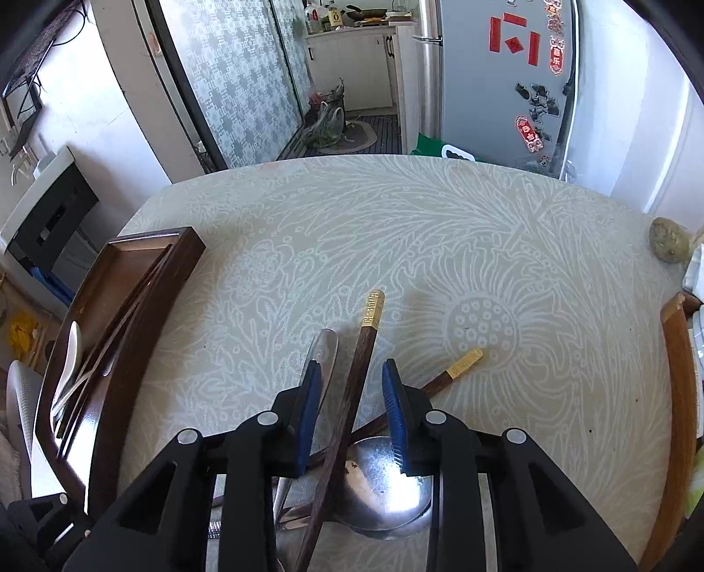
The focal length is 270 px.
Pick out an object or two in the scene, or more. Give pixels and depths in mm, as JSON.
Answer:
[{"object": "desk", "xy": [440, 229], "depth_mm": 193}]

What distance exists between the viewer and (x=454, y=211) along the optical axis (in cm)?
20.2

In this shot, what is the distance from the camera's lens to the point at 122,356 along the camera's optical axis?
138mm

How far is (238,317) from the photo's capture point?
174 mm

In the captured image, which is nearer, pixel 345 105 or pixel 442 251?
pixel 442 251

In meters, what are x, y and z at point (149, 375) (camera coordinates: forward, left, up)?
(0.156, 0.155, -0.067)

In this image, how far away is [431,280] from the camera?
0.168 metres

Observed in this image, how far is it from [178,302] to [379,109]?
202.0 cm

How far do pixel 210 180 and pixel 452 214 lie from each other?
0.307m

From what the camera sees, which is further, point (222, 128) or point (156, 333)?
point (222, 128)

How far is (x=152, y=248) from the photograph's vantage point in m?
0.227

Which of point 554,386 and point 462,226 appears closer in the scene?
point 554,386

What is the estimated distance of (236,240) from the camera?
8.76 inches

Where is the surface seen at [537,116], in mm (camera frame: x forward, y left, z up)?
(487, -494, 461)

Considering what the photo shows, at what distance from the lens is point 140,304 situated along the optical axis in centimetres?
16.1

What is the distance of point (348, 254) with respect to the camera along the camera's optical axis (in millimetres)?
191

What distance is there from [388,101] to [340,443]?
82.72 inches

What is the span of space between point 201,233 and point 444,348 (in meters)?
0.244
